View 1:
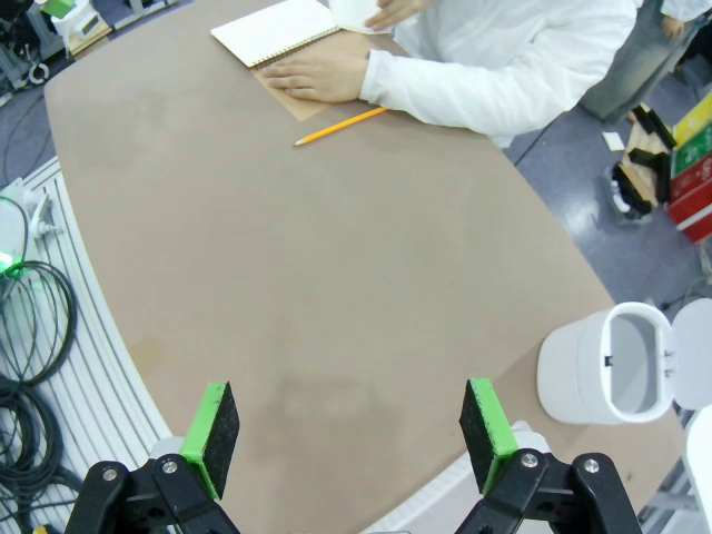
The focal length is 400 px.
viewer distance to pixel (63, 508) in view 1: 46 cm.
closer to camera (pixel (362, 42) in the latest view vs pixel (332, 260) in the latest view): Pixel (332, 260) in the latest view.
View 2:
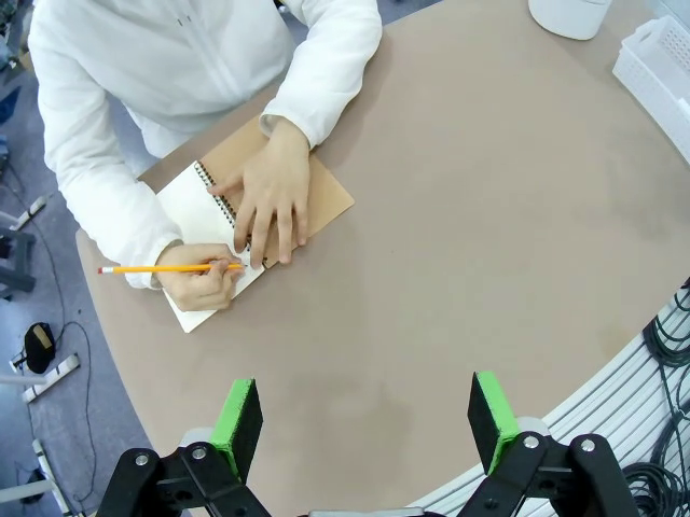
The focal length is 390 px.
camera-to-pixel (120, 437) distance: 139 cm.
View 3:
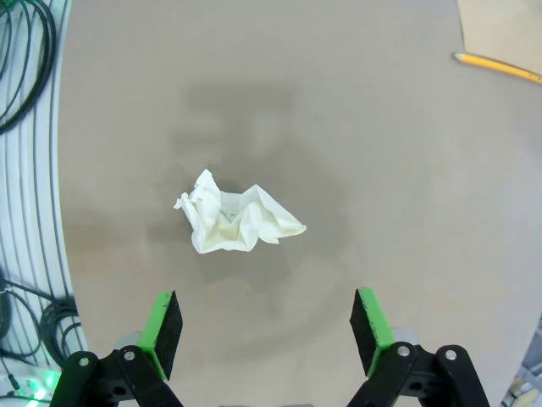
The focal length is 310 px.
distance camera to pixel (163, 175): 22 cm.
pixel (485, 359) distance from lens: 31 cm.
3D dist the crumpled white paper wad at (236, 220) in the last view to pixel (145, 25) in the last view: 17 cm.
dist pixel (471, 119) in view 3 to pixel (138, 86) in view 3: 29 cm.
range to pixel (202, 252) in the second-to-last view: 44 cm.
